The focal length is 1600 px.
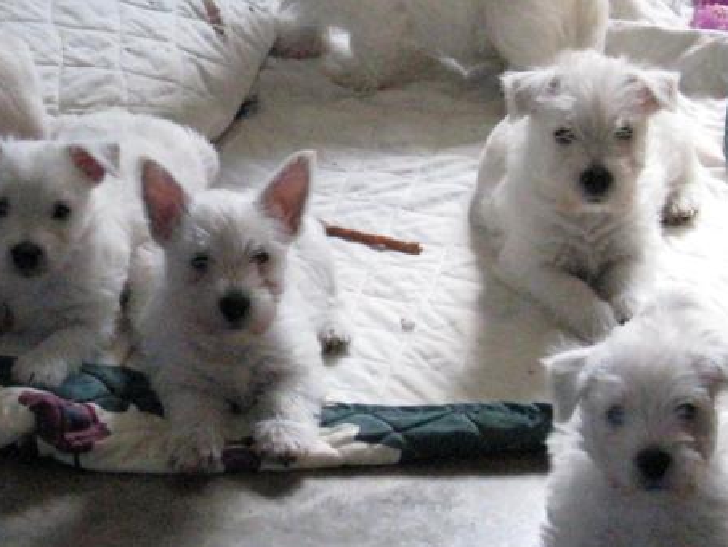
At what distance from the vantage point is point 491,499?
400 cm

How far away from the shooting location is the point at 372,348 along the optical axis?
4.51 metres

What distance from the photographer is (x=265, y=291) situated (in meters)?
3.99

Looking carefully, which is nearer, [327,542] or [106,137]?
[327,542]

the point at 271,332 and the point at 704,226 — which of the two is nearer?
the point at 271,332

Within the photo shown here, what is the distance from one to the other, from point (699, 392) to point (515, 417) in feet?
3.59

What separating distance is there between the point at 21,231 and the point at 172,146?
0.78 m

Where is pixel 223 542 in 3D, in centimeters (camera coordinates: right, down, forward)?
(-33, 64, 381)

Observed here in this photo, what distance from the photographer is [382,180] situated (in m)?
5.28

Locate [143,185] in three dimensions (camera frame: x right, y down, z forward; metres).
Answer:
(-0.55, -0.22, 3.95)

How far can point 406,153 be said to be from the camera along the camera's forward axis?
545cm

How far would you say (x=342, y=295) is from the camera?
4.70 metres

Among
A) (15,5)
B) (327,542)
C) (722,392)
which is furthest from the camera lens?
(15,5)

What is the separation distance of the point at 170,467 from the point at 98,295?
0.62m

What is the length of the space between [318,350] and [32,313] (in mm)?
805

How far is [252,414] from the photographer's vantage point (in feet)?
13.8

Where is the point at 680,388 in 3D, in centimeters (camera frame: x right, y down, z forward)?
(60, 22, 308)

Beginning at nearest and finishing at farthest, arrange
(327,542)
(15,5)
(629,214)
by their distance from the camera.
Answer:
(327,542) < (629,214) < (15,5)

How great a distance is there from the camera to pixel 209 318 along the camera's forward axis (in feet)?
13.1

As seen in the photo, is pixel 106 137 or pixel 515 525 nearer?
pixel 515 525

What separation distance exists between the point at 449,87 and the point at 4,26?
5.33ft

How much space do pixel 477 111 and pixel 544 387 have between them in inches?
64.2

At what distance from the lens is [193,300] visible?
13.1 feet
